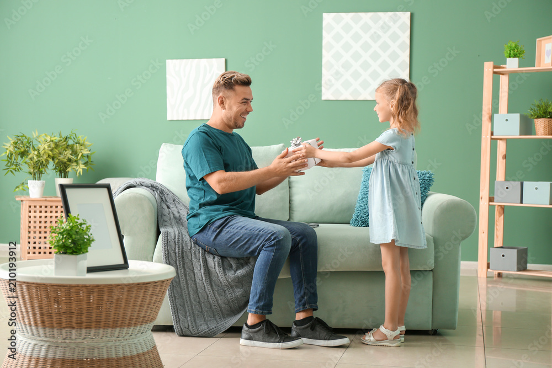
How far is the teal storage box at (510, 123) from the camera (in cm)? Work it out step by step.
Edges: (493, 124), (532, 124)
Actual size ≈ 26.5 cm
Apparent size = 532 - 493 = 39 px
Focal length ≈ 500 px
Depth = focal length * actual size / apparent size = 500 * 26.5 / 39 = 339.7 cm
